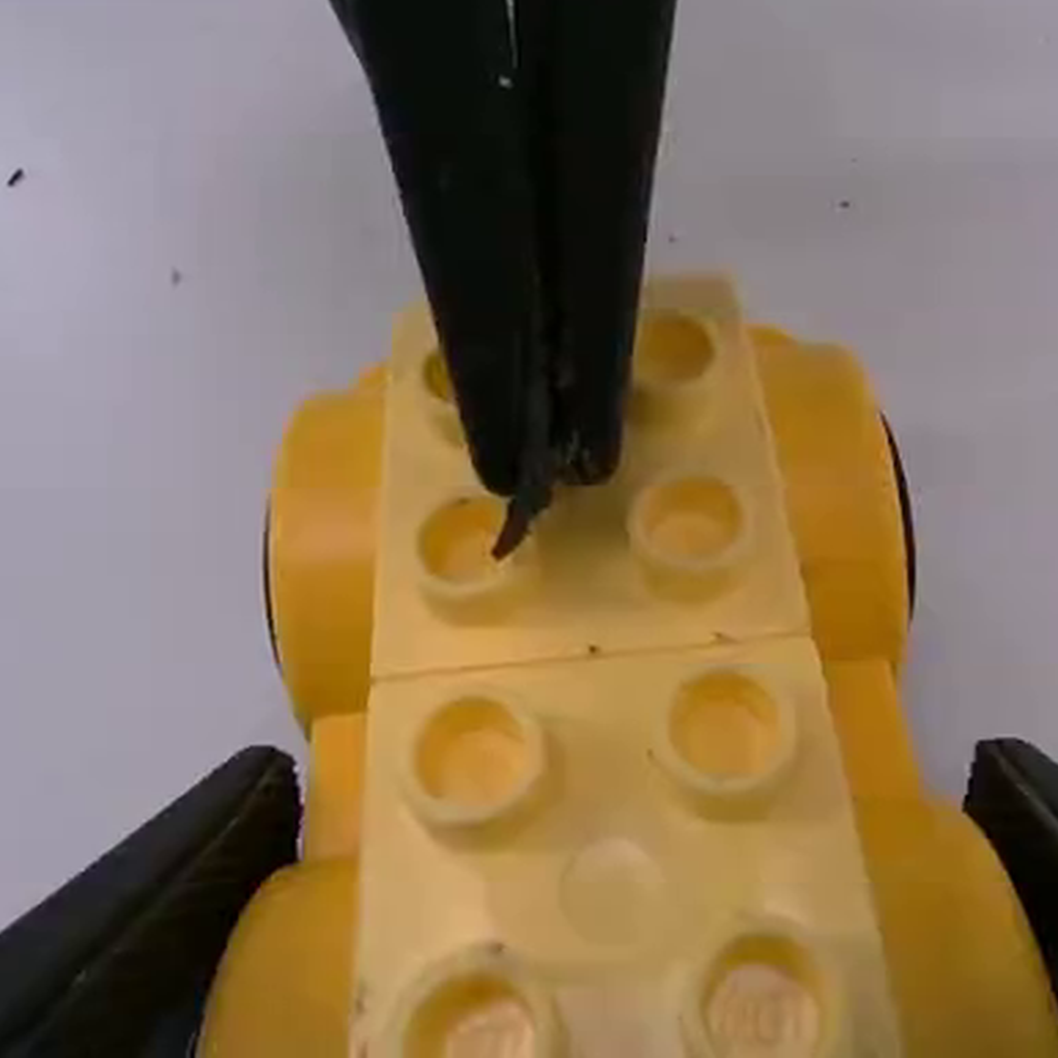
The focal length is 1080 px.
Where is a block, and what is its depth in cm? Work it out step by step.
Pixel: (612, 867)
Endpoints: (363, 846), (859, 846)
Apparent size = 859 − 363 = 496 px
Actual size ≈ 3.2 cm
Depth = focal length × actual size / apparent size = 1080 × 3.2 / 496 = 7.0 cm
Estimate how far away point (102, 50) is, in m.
0.19
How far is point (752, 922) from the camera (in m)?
0.06
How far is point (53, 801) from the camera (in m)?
0.11
